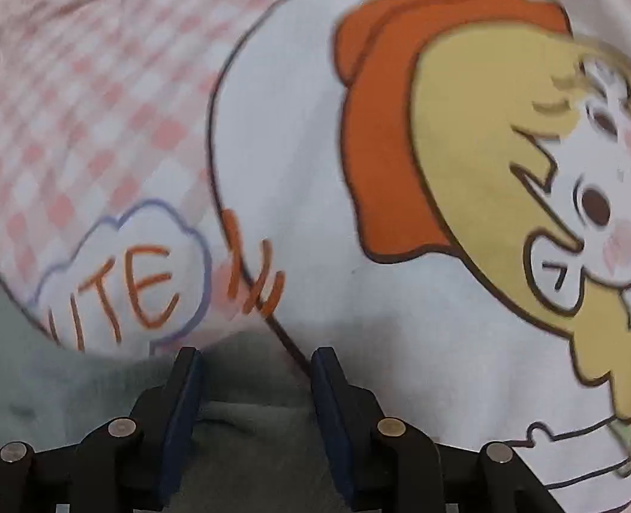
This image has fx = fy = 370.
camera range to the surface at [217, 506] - 4 inches
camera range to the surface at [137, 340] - 5 inches
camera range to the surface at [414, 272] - 5 inches
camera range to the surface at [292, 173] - 6 inches
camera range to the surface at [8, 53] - 10 inches
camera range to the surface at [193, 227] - 6 inches
